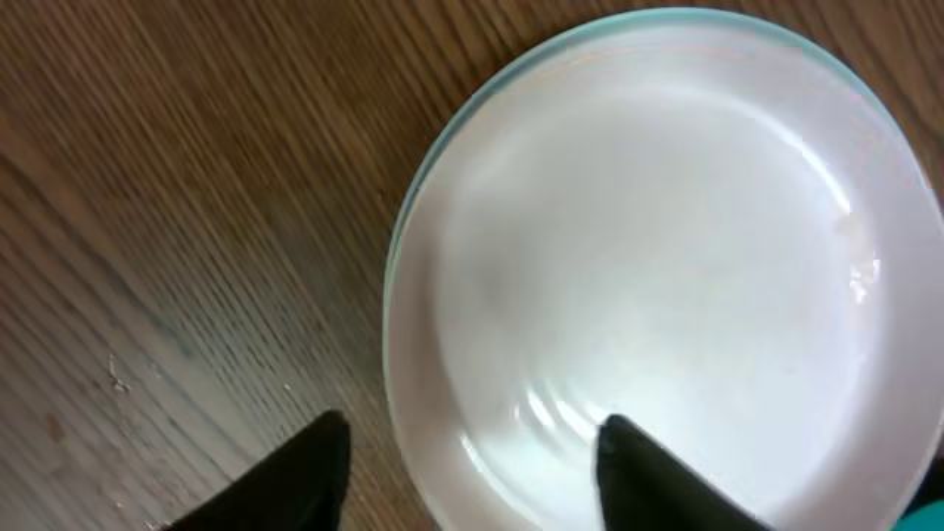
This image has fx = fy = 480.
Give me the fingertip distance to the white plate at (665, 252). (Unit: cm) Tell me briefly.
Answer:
11.9 cm, roughly.
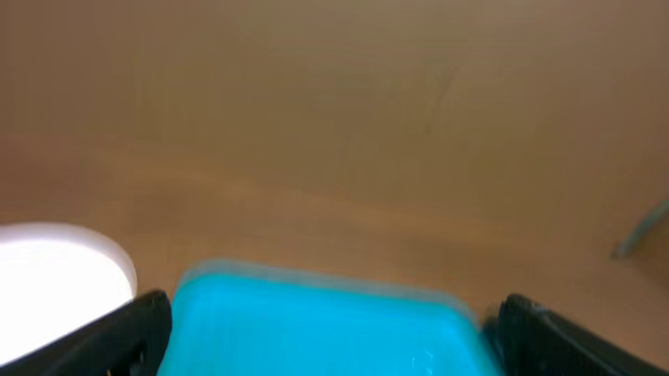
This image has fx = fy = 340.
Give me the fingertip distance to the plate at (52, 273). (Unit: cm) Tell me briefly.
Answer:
37.6 cm, roughly.
